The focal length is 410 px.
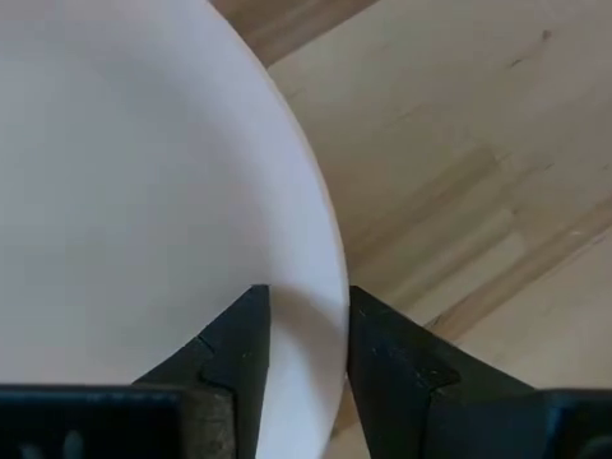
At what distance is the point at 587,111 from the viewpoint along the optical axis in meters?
0.131

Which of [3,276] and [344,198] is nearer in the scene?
[3,276]

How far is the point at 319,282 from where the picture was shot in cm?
10.0

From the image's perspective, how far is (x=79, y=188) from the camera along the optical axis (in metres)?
0.087

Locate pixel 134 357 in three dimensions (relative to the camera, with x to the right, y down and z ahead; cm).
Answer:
(-4.3, 3.2, 9.9)

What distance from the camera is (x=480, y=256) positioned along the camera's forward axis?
0.429 ft

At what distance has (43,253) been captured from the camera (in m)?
0.089

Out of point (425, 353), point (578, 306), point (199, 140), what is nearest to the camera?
point (425, 353)

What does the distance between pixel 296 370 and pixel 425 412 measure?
0.158ft

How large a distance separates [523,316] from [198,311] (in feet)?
0.351

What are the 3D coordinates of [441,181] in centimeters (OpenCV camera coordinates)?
(3.8, -1.4, 12.1)

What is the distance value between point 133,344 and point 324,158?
0.221 feet

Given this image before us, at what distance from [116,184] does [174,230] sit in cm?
1.6

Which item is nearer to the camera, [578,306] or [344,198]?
[344,198]

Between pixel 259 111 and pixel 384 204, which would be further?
pixel 384 204

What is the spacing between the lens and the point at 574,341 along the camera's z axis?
0.499 feet

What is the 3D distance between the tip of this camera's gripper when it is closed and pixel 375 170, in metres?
0.040

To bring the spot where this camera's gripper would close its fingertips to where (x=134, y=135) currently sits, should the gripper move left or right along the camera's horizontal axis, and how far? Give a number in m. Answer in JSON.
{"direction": "left", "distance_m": 0.039}

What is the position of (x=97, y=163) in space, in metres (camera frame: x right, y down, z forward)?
(-0.046, -0.014, 0.087)

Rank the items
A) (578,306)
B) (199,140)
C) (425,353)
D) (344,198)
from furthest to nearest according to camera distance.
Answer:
(578,306) → (344,198) → (199,140) → (425,353)

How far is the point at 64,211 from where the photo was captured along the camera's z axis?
0.288 feet

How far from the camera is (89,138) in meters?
0.086

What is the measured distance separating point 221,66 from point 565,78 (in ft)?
0.333

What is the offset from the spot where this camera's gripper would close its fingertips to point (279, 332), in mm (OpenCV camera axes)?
(-8, 6, -5)

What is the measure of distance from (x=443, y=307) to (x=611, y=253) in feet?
0.215

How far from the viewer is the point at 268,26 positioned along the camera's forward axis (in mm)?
96

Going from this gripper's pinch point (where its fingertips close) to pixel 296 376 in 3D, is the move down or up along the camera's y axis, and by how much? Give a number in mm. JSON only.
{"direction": "down", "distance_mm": 18}
